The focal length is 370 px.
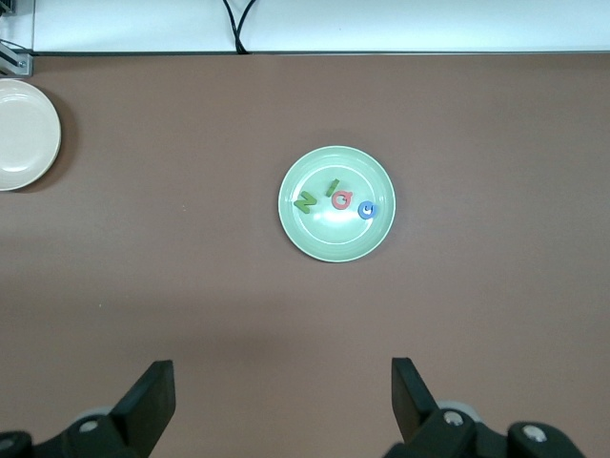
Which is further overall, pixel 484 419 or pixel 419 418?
pixel 484 419

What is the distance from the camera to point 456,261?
25.14 inches

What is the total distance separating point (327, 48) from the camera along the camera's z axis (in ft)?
2.19

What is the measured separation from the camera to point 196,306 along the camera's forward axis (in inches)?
25.36

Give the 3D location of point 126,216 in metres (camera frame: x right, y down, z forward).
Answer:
(-0.323, -0.026, 0.656)

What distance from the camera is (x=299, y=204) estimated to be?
0.64 m

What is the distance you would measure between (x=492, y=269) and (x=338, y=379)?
32.6cm

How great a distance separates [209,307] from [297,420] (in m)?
0.25

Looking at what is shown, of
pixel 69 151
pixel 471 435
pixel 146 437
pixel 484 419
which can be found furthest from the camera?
pixel 69 151

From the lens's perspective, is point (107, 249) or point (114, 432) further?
point (107, 249)

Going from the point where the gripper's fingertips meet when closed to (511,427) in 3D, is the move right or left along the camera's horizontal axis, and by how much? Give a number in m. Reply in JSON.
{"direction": "right", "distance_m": 0.066}

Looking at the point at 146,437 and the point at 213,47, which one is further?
the point at 213,47

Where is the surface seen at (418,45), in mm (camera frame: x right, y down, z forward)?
(202, -335, 662)

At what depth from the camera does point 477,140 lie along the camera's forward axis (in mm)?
650

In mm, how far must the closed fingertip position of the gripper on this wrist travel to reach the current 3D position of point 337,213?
492

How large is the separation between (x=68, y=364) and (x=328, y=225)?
51.9cm

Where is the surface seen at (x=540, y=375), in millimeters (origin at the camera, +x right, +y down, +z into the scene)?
(399, 248, 624)

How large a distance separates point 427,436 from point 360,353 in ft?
1.85

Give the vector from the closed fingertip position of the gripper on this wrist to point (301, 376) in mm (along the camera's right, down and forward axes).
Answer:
(1, 191, 470)

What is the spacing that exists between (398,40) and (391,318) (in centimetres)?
49.6

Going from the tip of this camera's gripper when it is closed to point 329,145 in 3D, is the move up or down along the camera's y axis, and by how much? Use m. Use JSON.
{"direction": "up", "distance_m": 0.211}

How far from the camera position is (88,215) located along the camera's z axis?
65.7cm

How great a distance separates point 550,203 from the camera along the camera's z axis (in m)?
0.64

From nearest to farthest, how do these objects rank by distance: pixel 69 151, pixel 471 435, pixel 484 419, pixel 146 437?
pixel 471 435, pixel 146 437, pixel 484 419, pixel 69 151

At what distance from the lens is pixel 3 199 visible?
26.10 inches

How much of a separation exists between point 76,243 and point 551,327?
84.5cm

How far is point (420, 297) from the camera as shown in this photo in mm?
637
